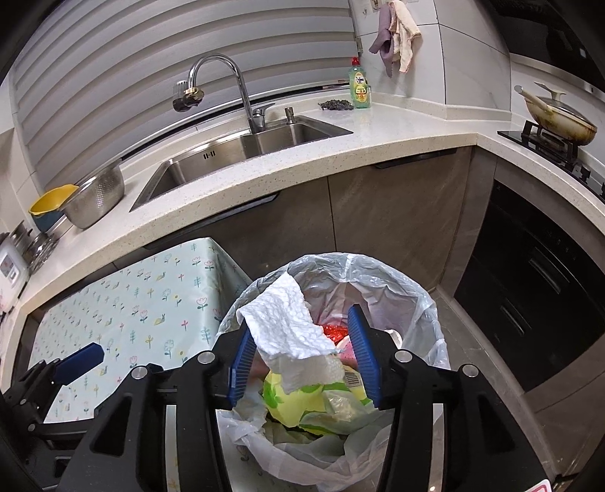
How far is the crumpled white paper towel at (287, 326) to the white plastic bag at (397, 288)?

19.1 centimeters.

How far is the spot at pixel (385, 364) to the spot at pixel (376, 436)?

13.4 centimeters.

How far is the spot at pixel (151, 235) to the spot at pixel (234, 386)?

41.9 centimeters.

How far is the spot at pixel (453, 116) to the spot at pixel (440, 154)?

26.0 centimeters.

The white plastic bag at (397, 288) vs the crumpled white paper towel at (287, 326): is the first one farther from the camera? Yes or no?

Yes.

